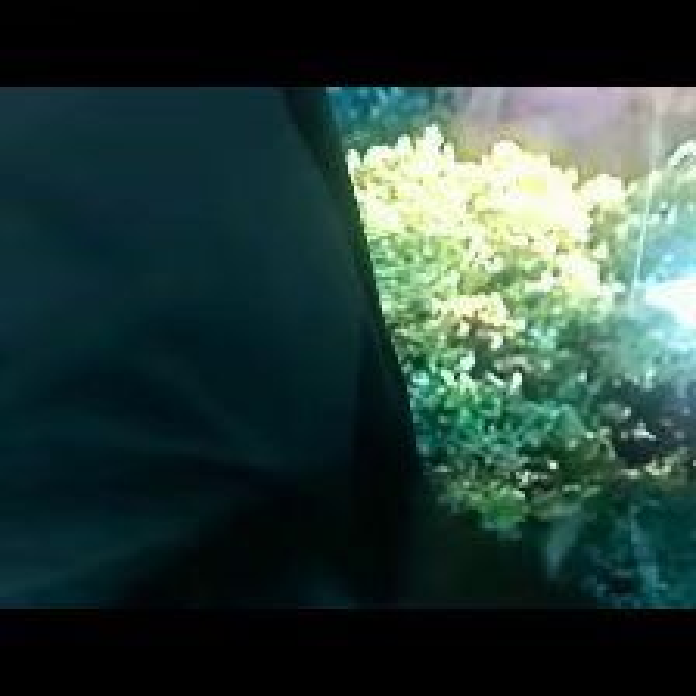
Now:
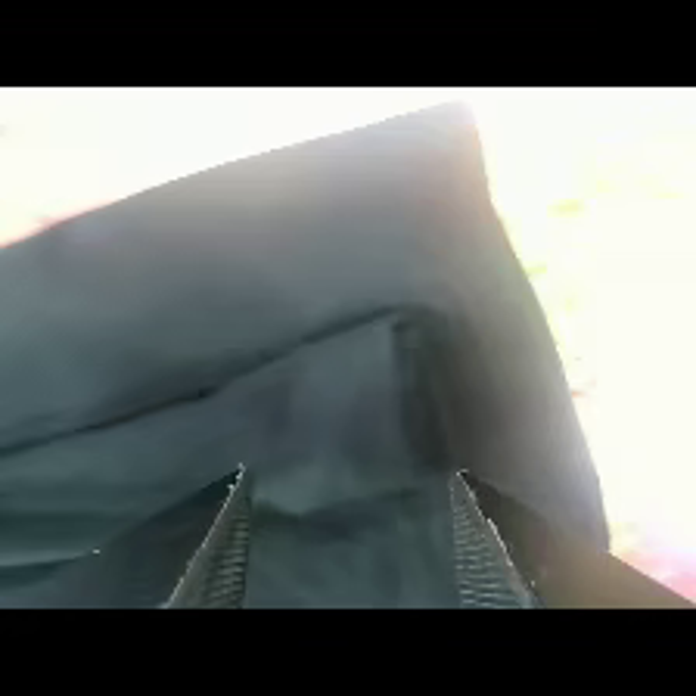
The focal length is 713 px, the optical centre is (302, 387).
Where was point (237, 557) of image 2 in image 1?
on the gripper
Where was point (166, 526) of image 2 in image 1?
on the gripper
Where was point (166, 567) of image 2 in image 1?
on the gripper
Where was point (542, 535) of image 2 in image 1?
on the gripper
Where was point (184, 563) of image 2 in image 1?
on the gripper
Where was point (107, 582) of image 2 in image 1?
on the gripper
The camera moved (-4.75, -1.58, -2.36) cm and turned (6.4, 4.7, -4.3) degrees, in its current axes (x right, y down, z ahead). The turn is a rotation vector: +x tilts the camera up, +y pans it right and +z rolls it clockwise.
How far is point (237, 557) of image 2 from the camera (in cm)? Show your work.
Same point in image 1: it moves with the camera, so can't triangulate
Estimated depth ≈ 15.4 cm
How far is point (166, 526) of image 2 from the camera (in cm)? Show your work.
Same point in image 1: it moves with the camera, so can't triangulate
Estimated depth ≈ 12.8 cm
